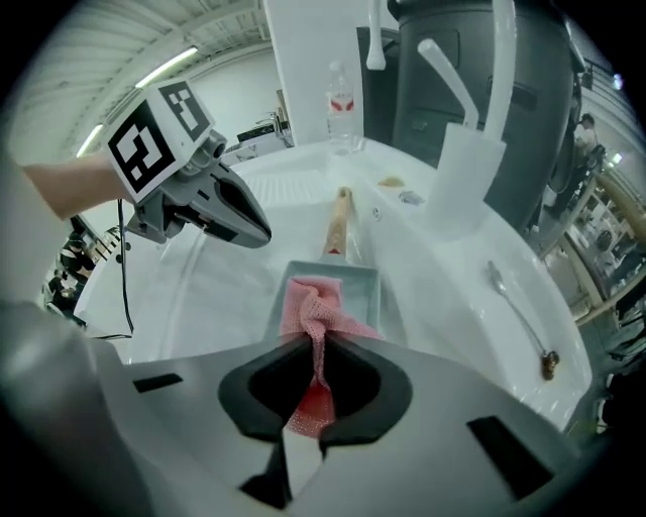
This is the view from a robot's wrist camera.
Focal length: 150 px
I want to know how far the crumpled pink scrubber located at (317, 309) is from pixel (321, 275). In centimetres, please.
Just about 16.8 cm.
What is the depth value of the crumpled pink scrubber located at (317, 309)? In centimetres, please.
It's 10.1 cm away.
How much extra depth does pixel (385, 328) have over pixel (443, 160)? In centimetres, please.
Something like 11.5 cm.
distance camera pixel (263, 189)
In centimetres, please.
35.9 cm or so.
depth of pixel (401, 169)
In centimetres, please.
Somewhere near 25.0 cm.
